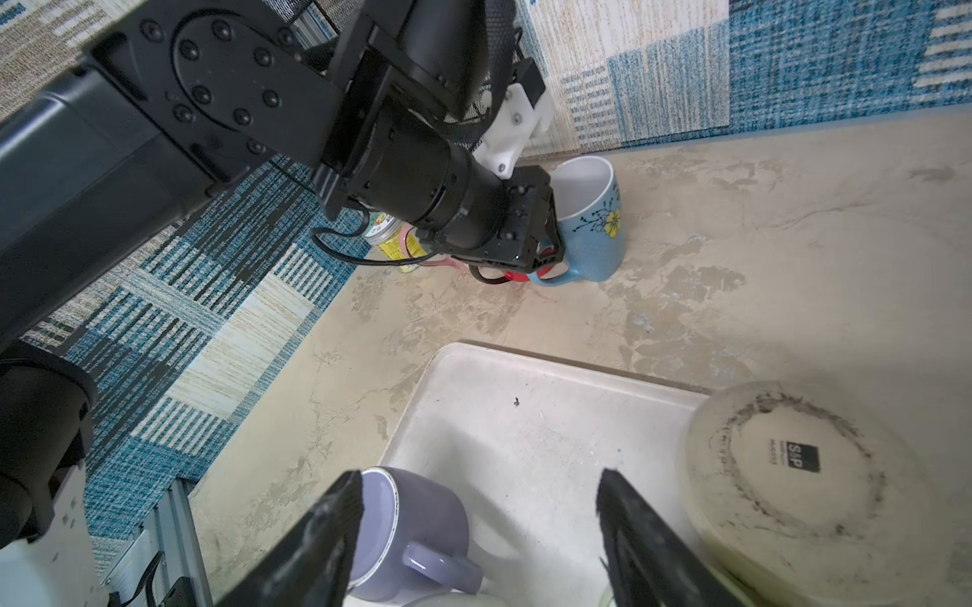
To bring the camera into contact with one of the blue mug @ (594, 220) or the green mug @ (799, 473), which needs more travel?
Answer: the blue mug
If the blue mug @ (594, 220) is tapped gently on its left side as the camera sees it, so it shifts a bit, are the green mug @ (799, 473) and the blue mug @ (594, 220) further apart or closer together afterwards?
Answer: closer together
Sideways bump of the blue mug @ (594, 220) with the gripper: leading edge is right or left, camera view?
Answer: right
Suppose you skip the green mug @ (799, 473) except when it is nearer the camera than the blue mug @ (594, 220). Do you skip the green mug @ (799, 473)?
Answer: no
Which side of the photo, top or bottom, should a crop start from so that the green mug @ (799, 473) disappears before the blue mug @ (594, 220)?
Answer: bottom
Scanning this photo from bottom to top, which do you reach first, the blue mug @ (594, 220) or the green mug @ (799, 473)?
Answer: the green mug
